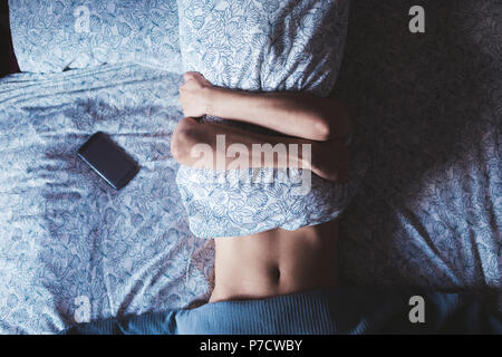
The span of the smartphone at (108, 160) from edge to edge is 82 millimeters.
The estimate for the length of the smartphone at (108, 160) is 138 millimeters.
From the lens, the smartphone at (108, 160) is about 1004 millimeters away.
